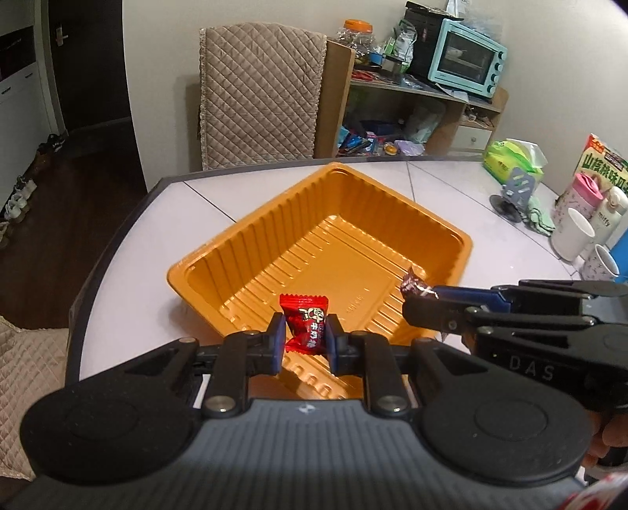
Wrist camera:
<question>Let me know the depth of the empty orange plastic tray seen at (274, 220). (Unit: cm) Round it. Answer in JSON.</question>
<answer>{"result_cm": 32}</answer>
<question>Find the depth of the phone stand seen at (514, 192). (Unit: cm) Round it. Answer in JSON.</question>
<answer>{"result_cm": 47}</answer>
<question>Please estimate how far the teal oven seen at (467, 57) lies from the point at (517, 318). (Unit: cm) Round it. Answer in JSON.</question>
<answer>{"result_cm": 138}</answer>
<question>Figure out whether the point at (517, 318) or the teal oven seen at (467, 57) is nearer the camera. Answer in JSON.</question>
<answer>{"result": "point at (517, 318)"}</answer>
